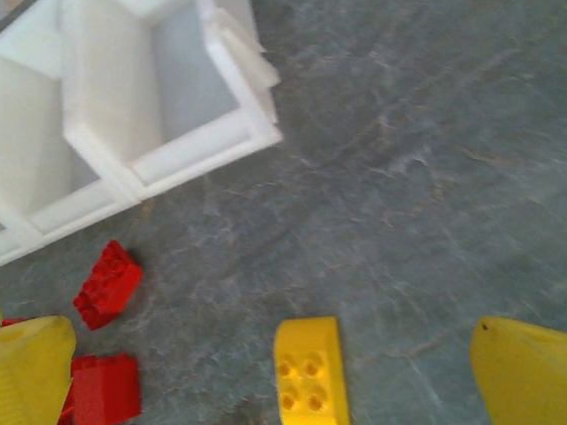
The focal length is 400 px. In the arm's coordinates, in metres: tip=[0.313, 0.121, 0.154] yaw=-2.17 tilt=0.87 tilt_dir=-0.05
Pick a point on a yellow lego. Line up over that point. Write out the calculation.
Yellow lego: pixel (313, 407)
Going straight down, the gripper lands at: (410, 311)
Error right in the image ≈ -0.048 m
Error up in the image ≈ -0.047 m
Image right, in the arm's axes = (cos(yaw), sin(yaw)) = (cos(-2.17), sin(-2.17)) = (-0.564, -0.826)
Image up, in the arm's axes = (-sin(yaw), cos(yaw)) = (0.826, -0.564)
Move = error right × image right + error up × image up = -0.048 × (-0.564, -0.826) + (-0.047) × (0.826, -0.564) = (-0.012, 0.066) m
Goal = tip + move = (0.313, 0.121) + (-0.012, 0.066) = (0.301, 0.187) m
Length of the move = √((-0.012)² + 0.066²) = 0.067 m
Already lined up (within 0.02 m)? 0.067 ≥ 0.02, so no
